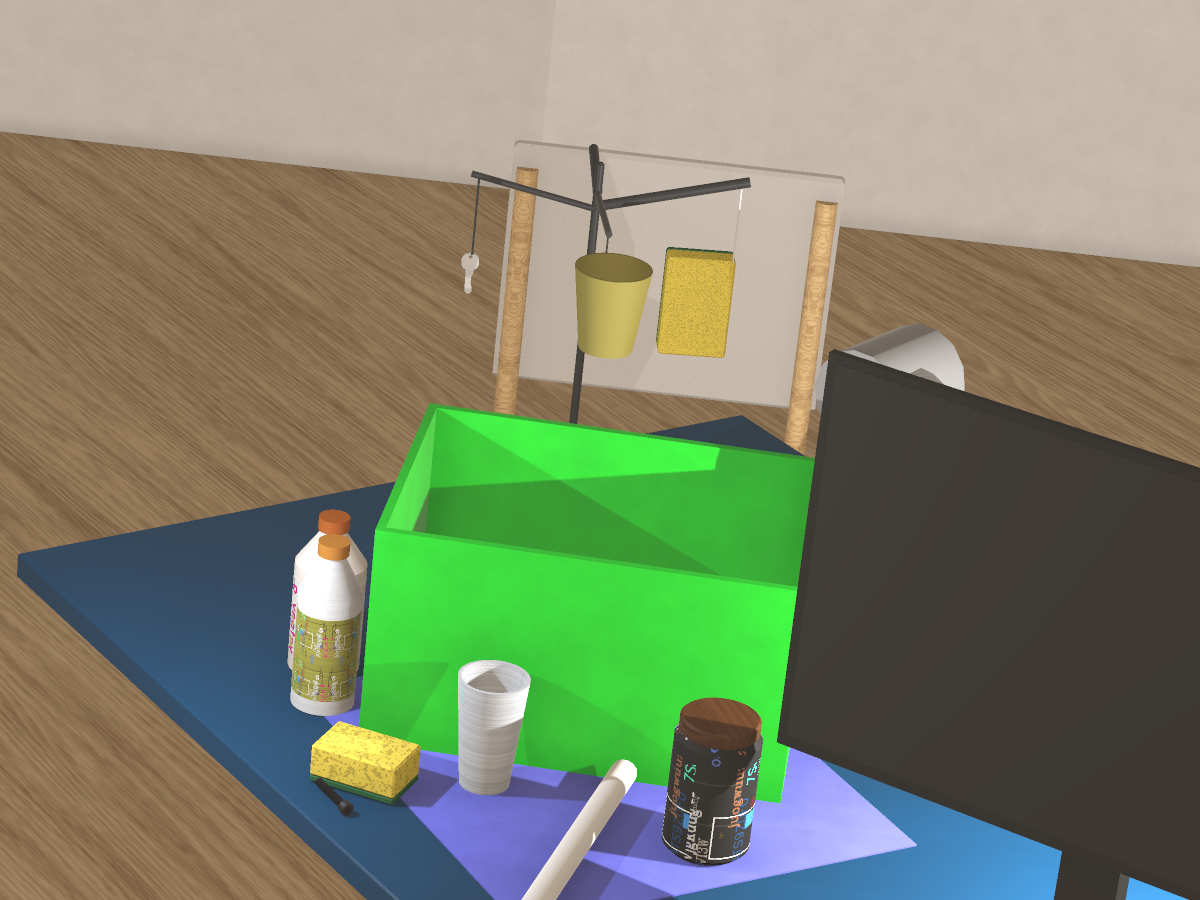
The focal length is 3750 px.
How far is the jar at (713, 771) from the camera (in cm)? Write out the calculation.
True size ≈ 15.0 cm
Edge pixels: (702, 864), (723, 698)
Size in the image = sqrt((723 - 702)^2 + (864 - 698)^2) = 167 px
Depth = focal length * true size / size in the image = 3750 * 15.0 / 167 = 336.8 cm
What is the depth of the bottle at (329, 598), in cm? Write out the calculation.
True size ≈ 17.8 cm
Edge pixels: (321, 715), (335, 534)
Size in the image = sqrt((335 - 321)^2 + (715 - 534)^2) = 182 px
Depth = focal length * true size / size in the image = 3750 * 17.8 / 182 = 366.8 cm
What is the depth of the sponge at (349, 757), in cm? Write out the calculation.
True size ≈ 10.1 cm
Edge pixels: (312, 746), (417, 778)
Size in the image = sqrt((417 - 312)^2 + (778 - 746)^2) = 110 px
Depth = focal length * true size / size in the image = 3750 * 10.1 / 110 = 344.3 cm
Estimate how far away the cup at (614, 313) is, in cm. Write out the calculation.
True size ≈ 11.0 cm
Edge pixels: (614, 253), (614, 358)
Size in the image = 358 - 253 = 105 px
Depth = focal length * true size / size in the image = 3750 * 11.0 / 105 = 392.9 cm
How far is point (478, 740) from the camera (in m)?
3.417
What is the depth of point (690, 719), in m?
3.334
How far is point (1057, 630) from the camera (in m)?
3.131
